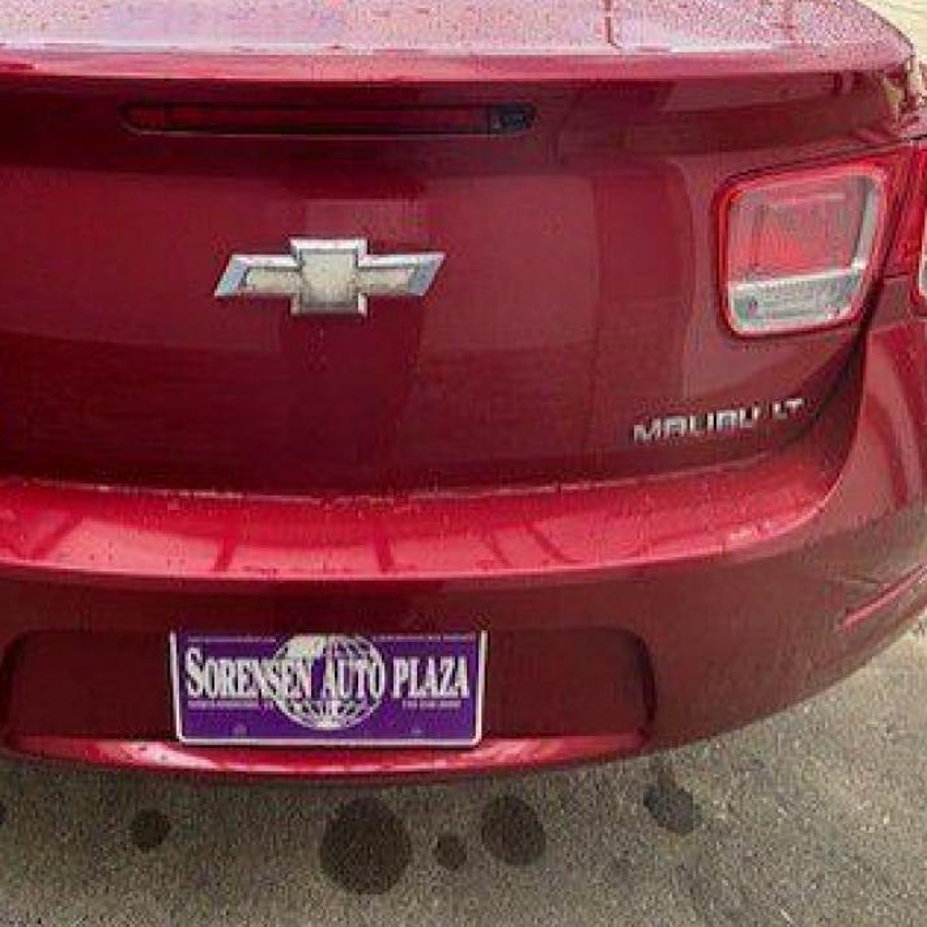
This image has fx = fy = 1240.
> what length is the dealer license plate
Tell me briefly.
Roughly 0.3 metres.
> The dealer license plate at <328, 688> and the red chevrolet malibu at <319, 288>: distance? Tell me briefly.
Roughly 0.5 metres.
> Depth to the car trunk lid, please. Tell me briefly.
Approximately 1.2 metres.
